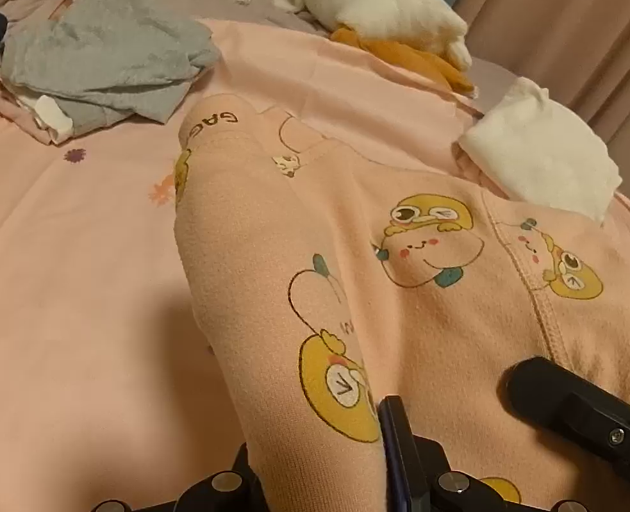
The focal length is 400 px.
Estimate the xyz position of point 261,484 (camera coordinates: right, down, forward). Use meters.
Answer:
(-0.012, 0.046, 0.069)

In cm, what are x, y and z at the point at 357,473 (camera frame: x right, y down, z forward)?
(0.8, 4.2, 6.7)

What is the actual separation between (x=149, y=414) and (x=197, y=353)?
5.2 centimetres

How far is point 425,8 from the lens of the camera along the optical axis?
58.3 centimetres

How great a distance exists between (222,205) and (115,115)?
35.6 centimetres

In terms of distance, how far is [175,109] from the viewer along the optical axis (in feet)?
1.41

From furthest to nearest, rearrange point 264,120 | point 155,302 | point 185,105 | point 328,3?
point 328,3 → point 185,105 → point 155,302 → point 264,120

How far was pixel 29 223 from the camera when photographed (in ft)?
0.82

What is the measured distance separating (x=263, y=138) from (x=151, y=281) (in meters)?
0.17

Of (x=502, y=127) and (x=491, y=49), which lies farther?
(x=491, y=49)

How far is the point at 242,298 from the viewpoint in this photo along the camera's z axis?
0.08 m

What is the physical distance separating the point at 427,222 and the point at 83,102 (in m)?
0.37

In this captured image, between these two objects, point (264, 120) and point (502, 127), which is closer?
point (264, 120)

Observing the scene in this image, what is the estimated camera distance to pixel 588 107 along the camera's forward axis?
103.7 centimetres

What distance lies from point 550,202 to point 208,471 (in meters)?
0.53

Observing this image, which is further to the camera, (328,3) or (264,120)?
(328,3)

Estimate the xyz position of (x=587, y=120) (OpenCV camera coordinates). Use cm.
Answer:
(93.1, -51.1, 107.1)

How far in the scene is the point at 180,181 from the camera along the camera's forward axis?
0.11 metres

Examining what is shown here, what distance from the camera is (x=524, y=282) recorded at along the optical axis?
0.423 feet

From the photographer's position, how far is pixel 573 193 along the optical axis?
0.48 m

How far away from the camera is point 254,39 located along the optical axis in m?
0.48

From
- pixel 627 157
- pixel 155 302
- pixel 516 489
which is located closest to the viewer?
pixel 516 489
